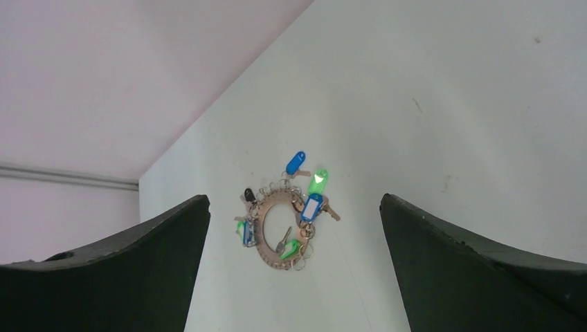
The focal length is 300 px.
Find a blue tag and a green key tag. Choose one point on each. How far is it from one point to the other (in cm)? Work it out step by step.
Blue tag: pixel (314, 200), depth ≈ 47.3 cm
Green key tag: pixel (320, 176), depth ≈ 48.2 cm
Gap in the image plane ≈ 4.0 cm
Depth gap = 48.2 − 47.3 = 0.9 cm
Distance = √(gap in the image plane² + depth gap²) = √(4.0² + 0.9²) = 4.1 cm
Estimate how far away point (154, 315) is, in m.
0.093
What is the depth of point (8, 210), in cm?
75.5
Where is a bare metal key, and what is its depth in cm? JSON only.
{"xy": [280, 248], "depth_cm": 52.0}
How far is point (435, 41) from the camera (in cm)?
39.9
